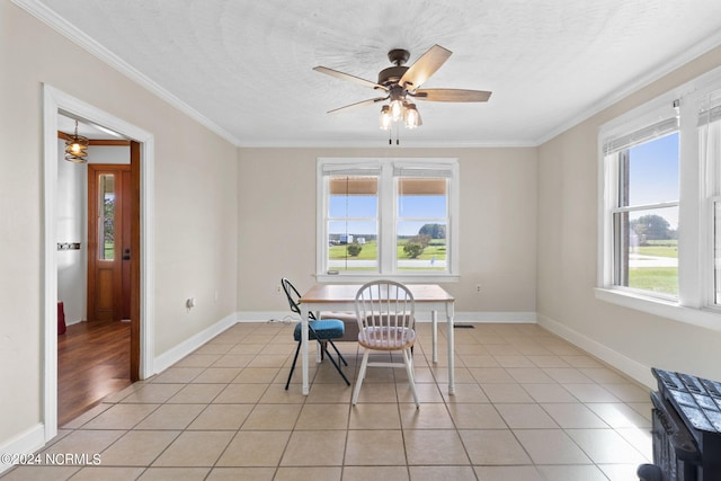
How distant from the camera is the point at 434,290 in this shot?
129 inches

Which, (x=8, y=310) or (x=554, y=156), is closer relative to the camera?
(x=8, y=310)

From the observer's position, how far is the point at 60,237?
15.1ft

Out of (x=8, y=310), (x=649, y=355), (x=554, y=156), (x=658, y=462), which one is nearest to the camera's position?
(x=658, y=462)

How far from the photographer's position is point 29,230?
2.00 metres

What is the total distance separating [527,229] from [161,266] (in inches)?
186

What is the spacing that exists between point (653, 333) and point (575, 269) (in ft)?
4.09

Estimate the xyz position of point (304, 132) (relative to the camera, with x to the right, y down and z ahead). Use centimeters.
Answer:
(-75, -145, 456)

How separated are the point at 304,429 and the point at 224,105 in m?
3.21

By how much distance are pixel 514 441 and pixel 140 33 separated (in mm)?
3638

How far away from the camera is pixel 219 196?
4.47 metres

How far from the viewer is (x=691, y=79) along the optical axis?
2.52 meters

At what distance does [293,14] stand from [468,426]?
2.90 metres

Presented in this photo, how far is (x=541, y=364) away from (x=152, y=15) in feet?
14.0

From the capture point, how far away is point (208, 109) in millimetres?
3740

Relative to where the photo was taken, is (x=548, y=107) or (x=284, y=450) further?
(x=548, y=107)

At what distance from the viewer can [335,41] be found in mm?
2379

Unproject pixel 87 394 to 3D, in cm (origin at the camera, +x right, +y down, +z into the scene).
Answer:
(-220, 124, 273)

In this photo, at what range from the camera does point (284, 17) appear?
2.12m

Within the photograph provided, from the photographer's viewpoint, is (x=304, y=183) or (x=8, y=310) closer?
(x=8, y=310)

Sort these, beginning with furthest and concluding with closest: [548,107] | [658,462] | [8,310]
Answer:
[548,107], [8,310], [658,462]

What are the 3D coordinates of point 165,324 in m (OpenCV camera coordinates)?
(-1.89, 0.82, 3.29)

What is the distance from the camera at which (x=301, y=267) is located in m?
5.06
